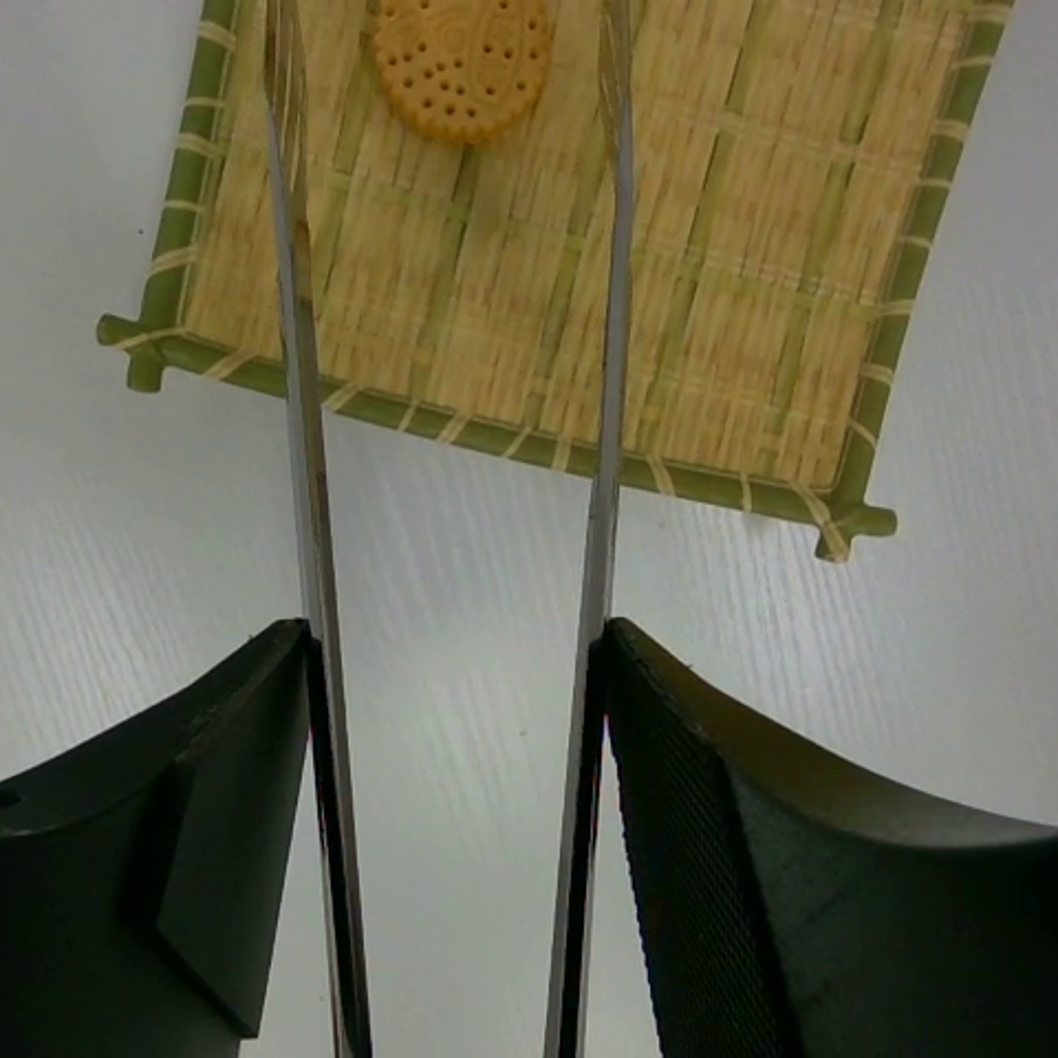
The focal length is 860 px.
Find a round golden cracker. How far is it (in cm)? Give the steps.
Location: (461, 65)
Edge pixels: (378, 72), (547, 72)
Size in the image = 547 − 378 = 169 px
Actual size ≈ 4.5 cm
Distance = focal length × actual size ÷ size in the image = 860 × 4.5 ÷ 169 = 22.9 cm
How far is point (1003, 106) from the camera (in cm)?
24.4
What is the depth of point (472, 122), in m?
0.231
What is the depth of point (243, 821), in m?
0.106
